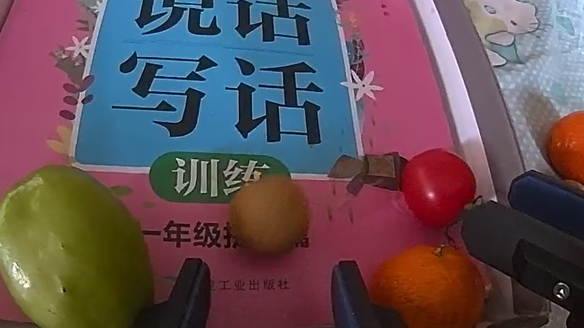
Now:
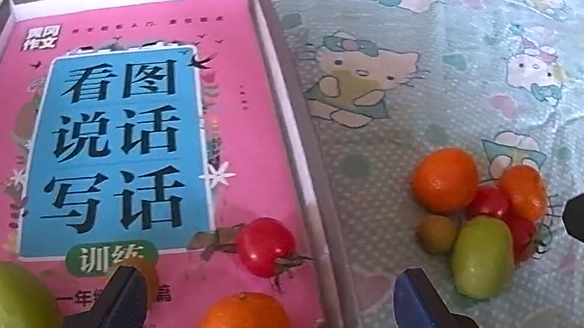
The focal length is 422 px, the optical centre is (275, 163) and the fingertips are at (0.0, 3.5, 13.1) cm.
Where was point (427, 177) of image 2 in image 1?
[567, 137]
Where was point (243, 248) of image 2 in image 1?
[415, 184]
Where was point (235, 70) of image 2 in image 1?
out of view
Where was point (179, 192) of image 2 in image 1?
[316, 98]
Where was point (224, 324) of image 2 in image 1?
[416, 283]
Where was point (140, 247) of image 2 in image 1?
[264, 166]
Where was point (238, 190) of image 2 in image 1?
[387, 110]
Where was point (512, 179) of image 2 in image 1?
out of view
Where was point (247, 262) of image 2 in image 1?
[419, 202]
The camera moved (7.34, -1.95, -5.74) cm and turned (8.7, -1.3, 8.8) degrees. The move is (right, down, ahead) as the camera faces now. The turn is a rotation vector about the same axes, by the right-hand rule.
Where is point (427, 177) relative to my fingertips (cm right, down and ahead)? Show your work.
Same point in image 1: (567, 137)
Lens distortion: too large to triangulate
Estimated depth ≈ 24.8 cm
Right of the camera ≈ 9.4 cm
Down from the camera ≈ 0.8 cm
From the fingertips = (right, down, depth) - fingertips = (9.4, 0.8, 24.8) - (0.0, 3.5, 13.1) = (9.4, -2.7, 11.7) cm
Between the fingers? no
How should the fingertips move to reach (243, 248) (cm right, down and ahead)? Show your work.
Same point in image 1: (415, 184)
Lens distortion: small
Corrected for the turn = (415, 184) rotated by (-8.7, 1.3, -8.8) degrees = (435, 226)
Shift in x = 435 - 243 = 192 px
Pixels from centre = 435 - 275 = 160 px
Depth = (focal length * move right - pixels from centre * move ahead) / shift = (422 * 7.34 - 160 * (-5.74)) / 192 = (3097.48 - (-918.4)) / 192 = 4015.88 / 192 = 20.9 cm
Right of the camera = (x - centre x) * depth / focal length = (243 - 275) * 20.9 / 422 = -1.6 cm
Down from the camera = (y - centre y) * depth / focal length = (248 - 163) * 20.9 / 422 = 4.2 cm
From the fingertips = (right, down, depth) - fingertips = (-1.6, 4.2, 20.9) - (0.0, 3.5, 13.1) = (-1.6, 0.7, 7.8) cm
Between the fingers? no
